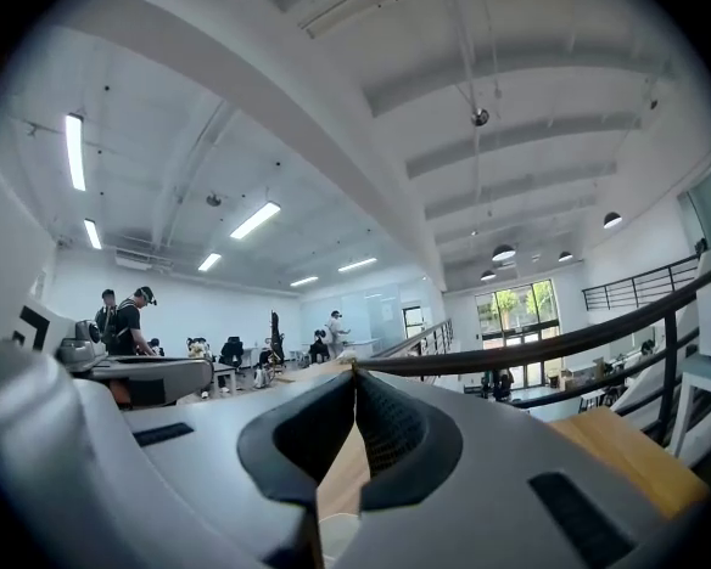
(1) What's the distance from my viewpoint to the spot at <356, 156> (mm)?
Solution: Close to 1111 millimetres.
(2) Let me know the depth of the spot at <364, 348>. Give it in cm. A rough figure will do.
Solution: Roughly 495 centimetres from the viewpoint.
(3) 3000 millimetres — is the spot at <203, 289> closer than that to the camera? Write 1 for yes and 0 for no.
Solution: 0
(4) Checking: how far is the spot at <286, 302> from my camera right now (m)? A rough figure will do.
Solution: About 6.56 metres.
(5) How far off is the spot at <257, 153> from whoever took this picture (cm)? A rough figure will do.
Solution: About 217 centimetres.
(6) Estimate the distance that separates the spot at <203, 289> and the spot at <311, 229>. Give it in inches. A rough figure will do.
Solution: About 147 inches, straight-line.
